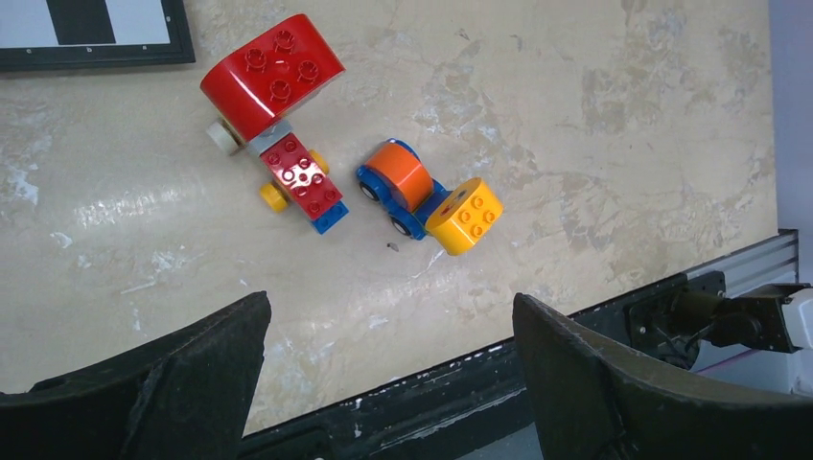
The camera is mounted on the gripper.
(1) Distance of the yellow block at (461, 220) from the gripper fingertips?
a) 180 millimeters
b) 101 millimeters
Solution: a) 180 millimeters
